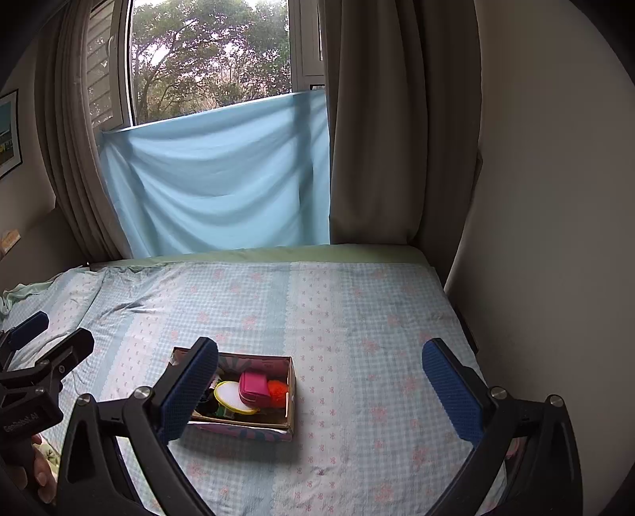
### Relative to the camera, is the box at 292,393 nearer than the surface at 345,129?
Yep

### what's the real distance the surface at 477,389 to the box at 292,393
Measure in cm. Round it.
47cm

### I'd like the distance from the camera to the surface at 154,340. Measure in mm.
658mm

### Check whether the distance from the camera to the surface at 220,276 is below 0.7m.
Nope

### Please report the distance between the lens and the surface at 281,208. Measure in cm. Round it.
115cm

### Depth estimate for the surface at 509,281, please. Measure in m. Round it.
0.60m

